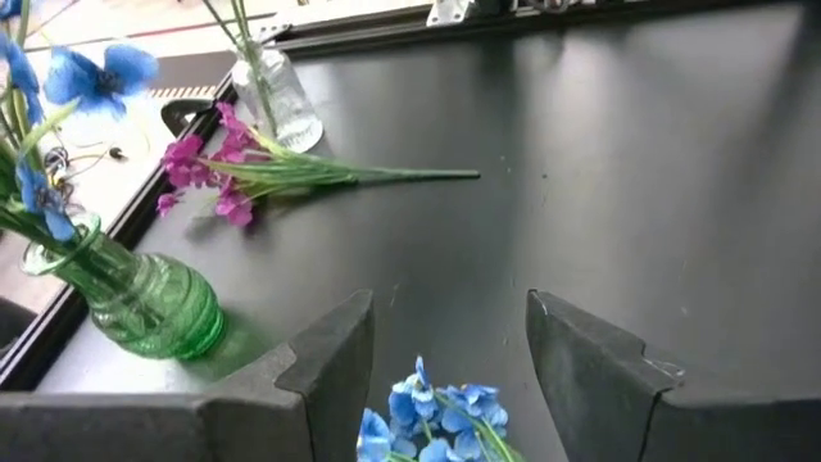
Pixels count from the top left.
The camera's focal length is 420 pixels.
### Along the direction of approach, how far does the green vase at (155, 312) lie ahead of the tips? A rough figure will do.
6 inches

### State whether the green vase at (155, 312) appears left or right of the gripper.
left

